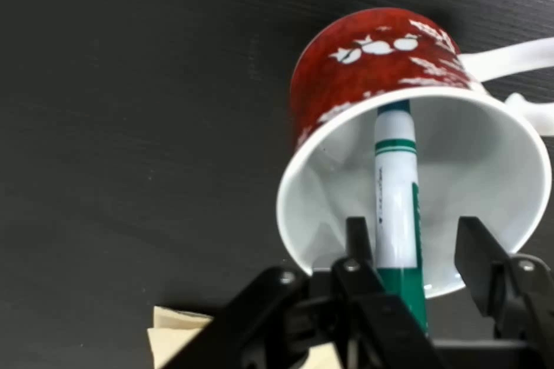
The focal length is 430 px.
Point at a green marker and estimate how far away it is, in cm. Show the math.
Position in the image: (395, 208)
Edges: (377, 219), (420, 216)
Apparent size = √((420 − 377)² + (219 − 216)²) = 43 px
Physical size ≈ 1.7 cm
Distance = focal length × physical size ÷ apparent size = 430 × 1.7 ÷ 43 = 17.0 cm
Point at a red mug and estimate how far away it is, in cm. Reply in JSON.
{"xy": [374, 49], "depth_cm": 16.6}
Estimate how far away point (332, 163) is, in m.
0.223
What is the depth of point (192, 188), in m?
0.255
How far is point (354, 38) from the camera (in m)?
0.182
